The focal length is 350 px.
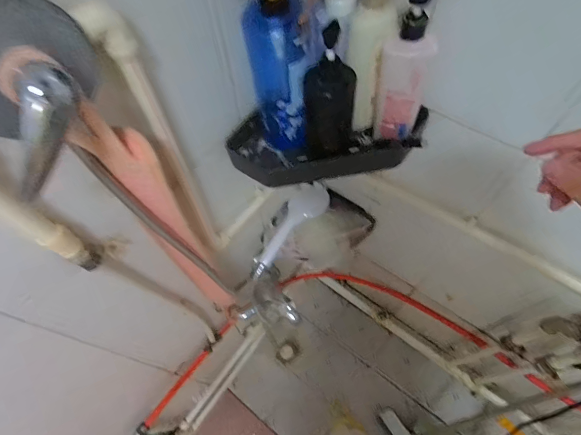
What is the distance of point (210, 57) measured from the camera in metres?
0.473

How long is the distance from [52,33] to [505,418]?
4.783ft

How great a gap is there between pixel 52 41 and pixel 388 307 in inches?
47.61

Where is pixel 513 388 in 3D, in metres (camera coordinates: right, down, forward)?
(0.677, 0.519, 1.069)

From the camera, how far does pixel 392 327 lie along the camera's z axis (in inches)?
49.38

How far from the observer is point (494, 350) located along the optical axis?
964 millimetres

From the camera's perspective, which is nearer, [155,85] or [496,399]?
[155,85]

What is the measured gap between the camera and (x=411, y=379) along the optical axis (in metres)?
1.297

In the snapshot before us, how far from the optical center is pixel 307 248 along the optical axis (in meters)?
0.848

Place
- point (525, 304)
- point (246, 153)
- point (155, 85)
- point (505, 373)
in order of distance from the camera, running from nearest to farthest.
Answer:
point (155, 85)
point (246, 153)
point (525, 304)
point (505, 373)

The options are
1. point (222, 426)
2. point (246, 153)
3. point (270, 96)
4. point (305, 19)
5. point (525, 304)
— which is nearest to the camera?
point (305, 19)

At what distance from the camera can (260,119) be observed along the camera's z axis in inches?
21.34

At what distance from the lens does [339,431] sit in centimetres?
123.0

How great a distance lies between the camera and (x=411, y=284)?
1.055 m

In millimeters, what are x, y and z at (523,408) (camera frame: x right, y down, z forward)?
(715, 587, 1080)

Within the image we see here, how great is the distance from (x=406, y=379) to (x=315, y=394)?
0.340 metres

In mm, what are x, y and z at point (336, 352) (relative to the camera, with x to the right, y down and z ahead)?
(178, 528, 1362)

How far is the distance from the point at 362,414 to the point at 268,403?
0.344 metres

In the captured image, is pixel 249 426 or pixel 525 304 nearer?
pixel 525 304

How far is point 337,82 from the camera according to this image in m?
0.477

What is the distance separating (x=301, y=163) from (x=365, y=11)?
0.751ft

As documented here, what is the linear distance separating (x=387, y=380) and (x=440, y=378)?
187 mm

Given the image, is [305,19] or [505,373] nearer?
[305,19]
